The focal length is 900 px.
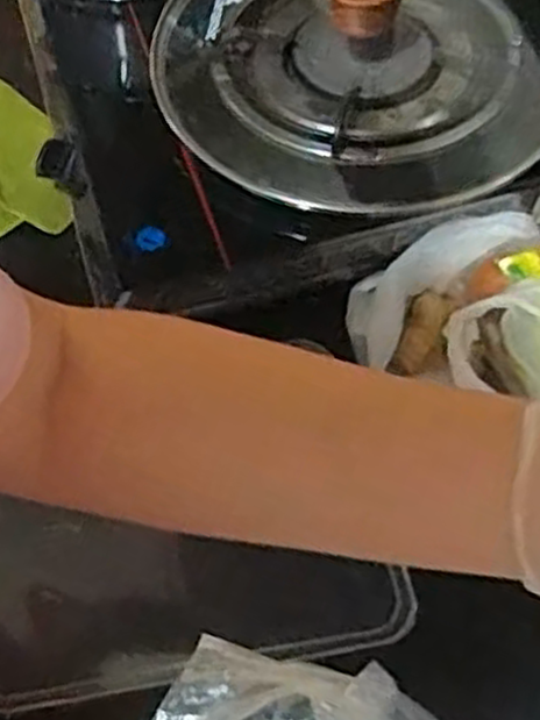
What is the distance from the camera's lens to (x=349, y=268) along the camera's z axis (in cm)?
61.9

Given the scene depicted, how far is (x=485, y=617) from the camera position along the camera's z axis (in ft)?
1.783

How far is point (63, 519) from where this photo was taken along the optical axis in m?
0.545

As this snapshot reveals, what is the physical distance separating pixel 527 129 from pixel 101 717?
505 mm

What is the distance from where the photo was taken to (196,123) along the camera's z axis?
60.3 centimetres

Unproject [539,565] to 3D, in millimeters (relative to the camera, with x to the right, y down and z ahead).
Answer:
(85, 65, 313)

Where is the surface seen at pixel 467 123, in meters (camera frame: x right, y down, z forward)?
(0.122, -0.152, 0.586)

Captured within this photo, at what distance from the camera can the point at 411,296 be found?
61.9cm

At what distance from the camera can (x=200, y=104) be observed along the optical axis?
619 millimetres

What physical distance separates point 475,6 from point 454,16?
0.050ft

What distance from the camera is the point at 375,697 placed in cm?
40.3

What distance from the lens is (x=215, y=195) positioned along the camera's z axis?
0.580 m

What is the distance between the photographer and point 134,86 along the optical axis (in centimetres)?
74.4

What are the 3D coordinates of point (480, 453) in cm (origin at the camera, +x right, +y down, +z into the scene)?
(6.5, 2.9, 30.3)
